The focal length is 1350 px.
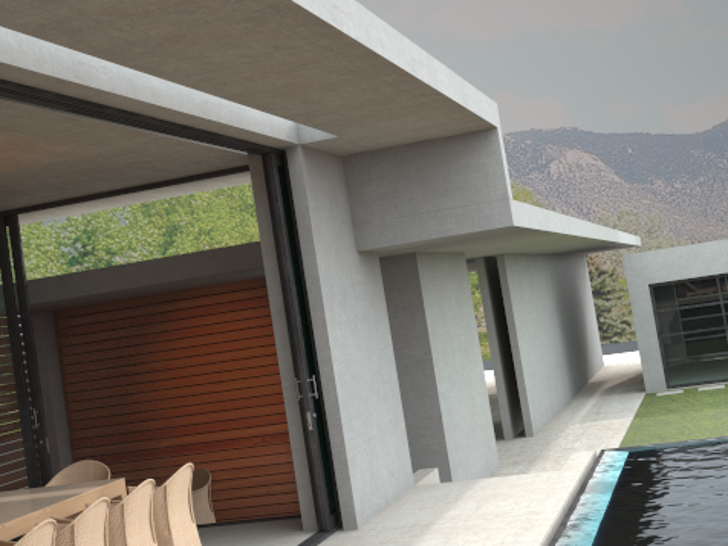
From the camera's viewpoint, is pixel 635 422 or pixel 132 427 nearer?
pixel 132 427

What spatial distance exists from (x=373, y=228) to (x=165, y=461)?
5336mm

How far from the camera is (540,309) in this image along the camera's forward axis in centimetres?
2591

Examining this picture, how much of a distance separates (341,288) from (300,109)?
9.49 ft

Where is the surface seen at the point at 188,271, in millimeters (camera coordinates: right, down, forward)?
(-1733, -16, 13285)

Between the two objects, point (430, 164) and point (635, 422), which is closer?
point (430, 164)

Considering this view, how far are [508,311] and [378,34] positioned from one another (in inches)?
577

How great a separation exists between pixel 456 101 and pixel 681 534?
3.54 meters

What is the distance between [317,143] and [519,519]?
11.6 feet

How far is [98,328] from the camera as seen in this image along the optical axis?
663 inches

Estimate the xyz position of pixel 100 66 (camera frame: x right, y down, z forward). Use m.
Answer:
(-1.52, -1.19, 7.66)

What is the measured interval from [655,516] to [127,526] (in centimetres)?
390

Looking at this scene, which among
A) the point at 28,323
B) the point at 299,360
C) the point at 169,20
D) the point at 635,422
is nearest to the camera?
the point at 169,20

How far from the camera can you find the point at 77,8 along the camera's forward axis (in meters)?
5.71

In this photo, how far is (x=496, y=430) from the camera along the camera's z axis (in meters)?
24.2

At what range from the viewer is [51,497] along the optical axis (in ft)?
32.1

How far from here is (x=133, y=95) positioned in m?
8.08

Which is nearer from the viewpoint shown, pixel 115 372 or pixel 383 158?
pixel 383 158

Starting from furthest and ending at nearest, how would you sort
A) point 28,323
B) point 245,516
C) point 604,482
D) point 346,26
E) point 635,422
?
1. point 635,422
2. point 245,516
3. point 28,323
4. point 604,482
5. point 346,26

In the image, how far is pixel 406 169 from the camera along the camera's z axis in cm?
1275

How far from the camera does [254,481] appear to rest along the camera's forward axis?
16367mm

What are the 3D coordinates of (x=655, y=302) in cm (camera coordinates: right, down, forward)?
(581, 56, 2780)

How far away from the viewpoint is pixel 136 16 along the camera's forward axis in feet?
19.8
